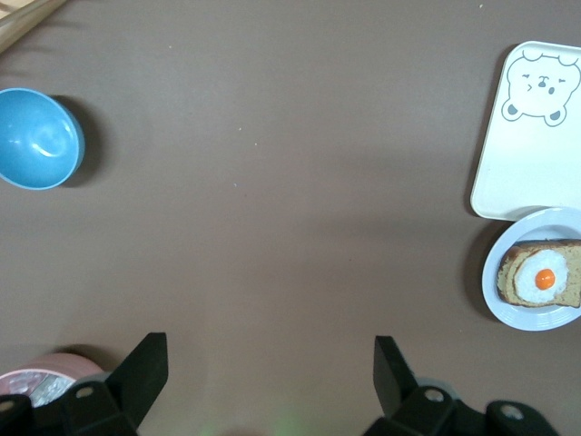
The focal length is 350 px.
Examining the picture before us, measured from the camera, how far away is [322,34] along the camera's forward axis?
505 mm

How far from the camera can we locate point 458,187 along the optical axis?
57.1cm

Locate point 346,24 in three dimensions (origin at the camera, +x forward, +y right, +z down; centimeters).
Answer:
(50.3, 7.6, -28.5)

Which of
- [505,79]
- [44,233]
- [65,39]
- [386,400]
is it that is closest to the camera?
[386,400]

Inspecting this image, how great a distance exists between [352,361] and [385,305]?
124 millimetres

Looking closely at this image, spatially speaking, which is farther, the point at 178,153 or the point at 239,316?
the point at 239,316

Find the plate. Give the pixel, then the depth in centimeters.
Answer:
(491, 286), 58.4 centimeters

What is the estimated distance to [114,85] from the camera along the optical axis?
0.512 metres

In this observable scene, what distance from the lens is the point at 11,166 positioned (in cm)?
49.9

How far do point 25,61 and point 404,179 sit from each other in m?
0.587

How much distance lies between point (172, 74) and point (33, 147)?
0.762 feet

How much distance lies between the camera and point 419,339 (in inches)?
25.19

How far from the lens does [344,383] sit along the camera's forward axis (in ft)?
2.157

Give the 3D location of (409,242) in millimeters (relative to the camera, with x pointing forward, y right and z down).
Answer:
(592, 196, 35)

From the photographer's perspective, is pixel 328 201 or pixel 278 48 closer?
pixel 278 48

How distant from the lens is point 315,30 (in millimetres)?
503

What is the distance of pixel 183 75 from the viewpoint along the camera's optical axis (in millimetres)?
512

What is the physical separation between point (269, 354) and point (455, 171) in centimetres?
44.9
